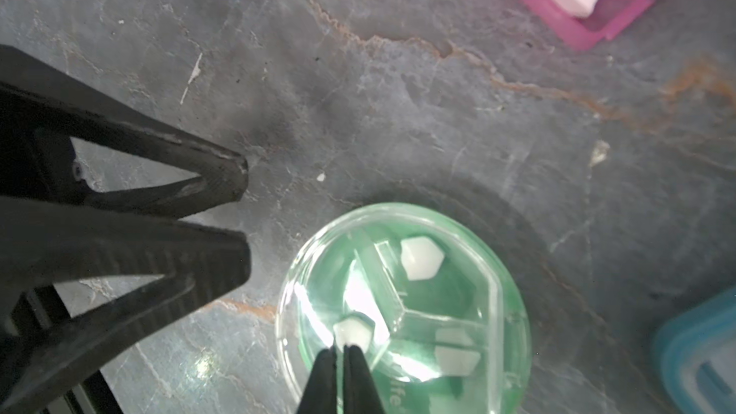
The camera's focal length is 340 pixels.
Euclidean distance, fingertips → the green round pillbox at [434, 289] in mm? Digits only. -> 34
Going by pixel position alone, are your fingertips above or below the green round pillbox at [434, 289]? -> below
